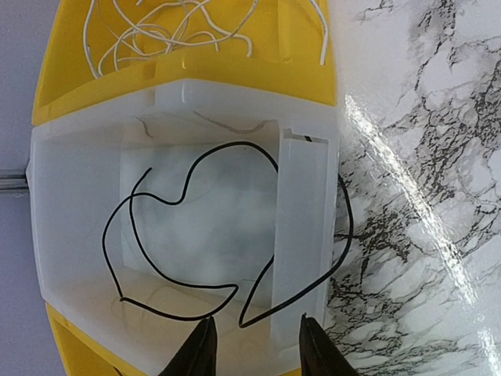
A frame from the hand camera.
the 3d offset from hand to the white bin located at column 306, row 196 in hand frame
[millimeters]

20 mm to the right, 42 mm up, 33 mm forward.

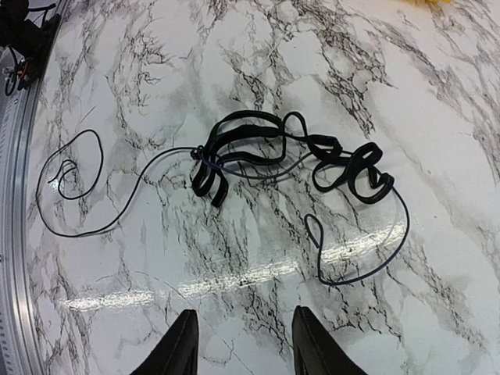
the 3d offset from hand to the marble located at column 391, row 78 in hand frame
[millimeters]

127 mm to the right, 85 mm up, 154 mm forward.

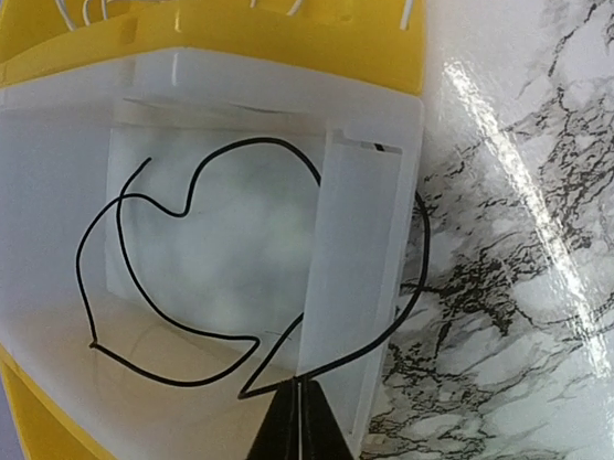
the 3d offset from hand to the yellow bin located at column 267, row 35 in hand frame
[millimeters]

7 mm to the left, 89 mm up, 20 mm forward.

